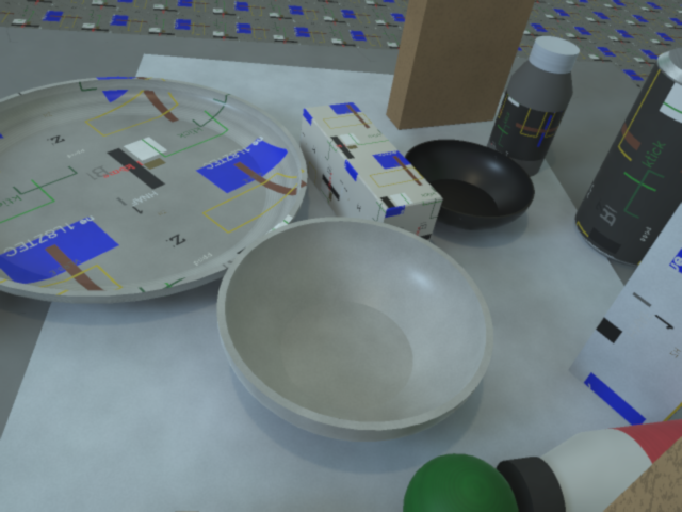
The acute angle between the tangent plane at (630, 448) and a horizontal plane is 14°.
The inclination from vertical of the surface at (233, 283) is 12°.
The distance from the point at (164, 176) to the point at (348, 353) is 17.6 centimetres.
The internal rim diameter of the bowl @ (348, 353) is 12.0 centimetres.
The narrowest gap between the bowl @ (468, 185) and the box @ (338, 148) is 0.4 centimetres.
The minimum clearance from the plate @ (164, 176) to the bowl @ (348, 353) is 0.8 centimetres.
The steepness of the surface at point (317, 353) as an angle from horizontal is 0°.
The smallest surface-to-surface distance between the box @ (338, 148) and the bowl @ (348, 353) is 0.6 centimetres.
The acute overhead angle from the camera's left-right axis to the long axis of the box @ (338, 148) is 64°.
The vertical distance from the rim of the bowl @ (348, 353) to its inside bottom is 3.4 centimetres.
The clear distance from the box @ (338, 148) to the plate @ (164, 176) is 0.6 centimetres.
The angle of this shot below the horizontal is 43°.
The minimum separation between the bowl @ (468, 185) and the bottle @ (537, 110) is 2.2 centimetres.
